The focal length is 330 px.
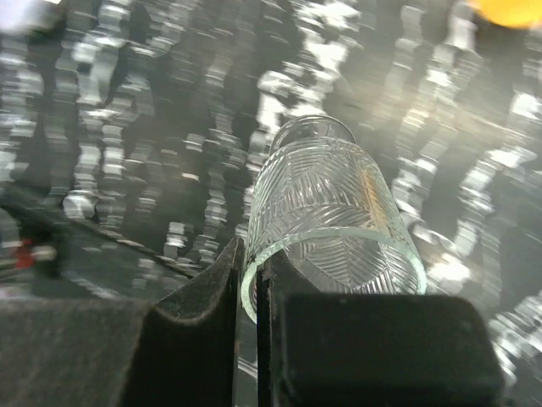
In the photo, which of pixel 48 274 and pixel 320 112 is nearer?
pixel 320 112

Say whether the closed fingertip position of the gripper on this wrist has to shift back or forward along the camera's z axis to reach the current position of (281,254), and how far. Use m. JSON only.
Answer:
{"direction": "back", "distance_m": 0.031}

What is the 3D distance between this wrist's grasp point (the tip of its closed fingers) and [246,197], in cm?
17.4

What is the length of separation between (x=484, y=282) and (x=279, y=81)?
0.241m

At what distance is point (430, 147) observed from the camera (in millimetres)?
266

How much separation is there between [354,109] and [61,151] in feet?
1.079

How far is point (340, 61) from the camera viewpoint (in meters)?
0.276

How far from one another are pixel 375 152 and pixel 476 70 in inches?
3.66

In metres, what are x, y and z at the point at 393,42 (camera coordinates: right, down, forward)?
(0.096, -0.129, 0.261)

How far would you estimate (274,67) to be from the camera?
0.959 ft

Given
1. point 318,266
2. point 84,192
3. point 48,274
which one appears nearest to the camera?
point 318,266

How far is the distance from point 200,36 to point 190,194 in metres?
0.150

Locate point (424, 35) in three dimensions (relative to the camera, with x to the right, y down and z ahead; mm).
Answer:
(118, -132, 254)

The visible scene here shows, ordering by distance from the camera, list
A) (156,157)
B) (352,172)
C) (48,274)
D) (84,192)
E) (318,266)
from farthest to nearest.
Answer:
(48,274)
(84,192)
(156,157)
(318,266)
(352,172)

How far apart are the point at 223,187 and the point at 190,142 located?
5.6cm

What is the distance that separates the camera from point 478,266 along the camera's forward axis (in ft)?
0.884

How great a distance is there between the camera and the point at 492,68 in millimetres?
245

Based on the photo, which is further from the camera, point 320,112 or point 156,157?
point 156,157

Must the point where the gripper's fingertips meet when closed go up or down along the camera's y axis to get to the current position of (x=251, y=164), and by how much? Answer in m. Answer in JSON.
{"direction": "up", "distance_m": 0.057}

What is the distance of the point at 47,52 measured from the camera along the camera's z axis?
0.363m

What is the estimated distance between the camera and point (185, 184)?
0.339 metres

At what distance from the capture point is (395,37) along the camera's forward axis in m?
0.261

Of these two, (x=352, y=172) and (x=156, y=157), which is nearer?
(x=352, y=172)

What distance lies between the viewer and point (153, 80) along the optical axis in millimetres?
330

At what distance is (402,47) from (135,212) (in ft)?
0.994

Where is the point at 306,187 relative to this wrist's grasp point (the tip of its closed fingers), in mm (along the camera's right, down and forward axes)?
(21, -24, -27)

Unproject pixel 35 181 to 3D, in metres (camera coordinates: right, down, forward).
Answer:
(-0.288, -0.031, 0.401)
